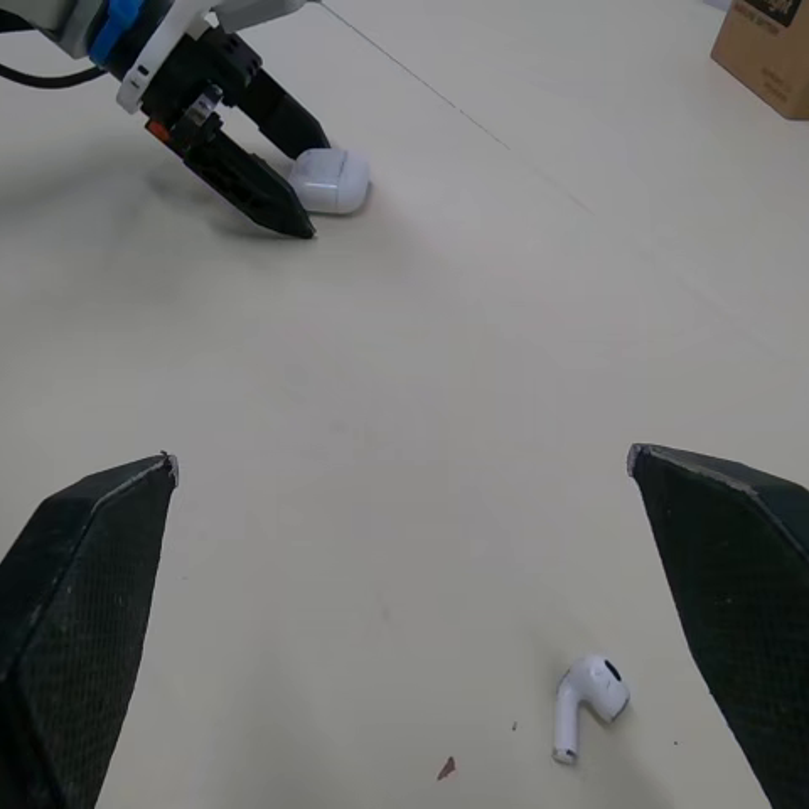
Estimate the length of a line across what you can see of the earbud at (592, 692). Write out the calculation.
True size ~ 2.5 cm
Edges: (554, 733), (616, 668)
Apparent size = sqrt((616 - 554)**2 + (733 - 668)**2) = 90 px
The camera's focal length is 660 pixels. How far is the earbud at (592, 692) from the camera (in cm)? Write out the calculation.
Depth = focal length * true size / apparent size = 660 * 2.5 / 90 = 18.3 cm
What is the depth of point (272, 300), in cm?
31.1
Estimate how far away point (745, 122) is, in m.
0.480
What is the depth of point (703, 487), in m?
0.083
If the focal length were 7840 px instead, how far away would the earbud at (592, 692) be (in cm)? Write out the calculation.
Depth = focal length * true size / apparent size = 7840 * 2.5 / 90 = 217.8 cm
